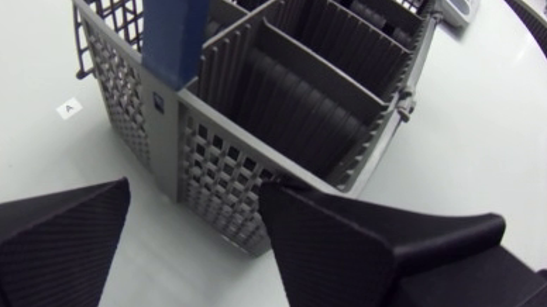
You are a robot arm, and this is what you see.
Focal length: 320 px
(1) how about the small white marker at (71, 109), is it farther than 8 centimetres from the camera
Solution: yes
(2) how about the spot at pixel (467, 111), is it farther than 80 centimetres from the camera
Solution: no
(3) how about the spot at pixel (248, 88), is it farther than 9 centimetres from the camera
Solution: yes
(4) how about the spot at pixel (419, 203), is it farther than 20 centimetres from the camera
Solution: yes
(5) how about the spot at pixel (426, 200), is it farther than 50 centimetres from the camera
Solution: no
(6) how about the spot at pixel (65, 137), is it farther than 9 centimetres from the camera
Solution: yes
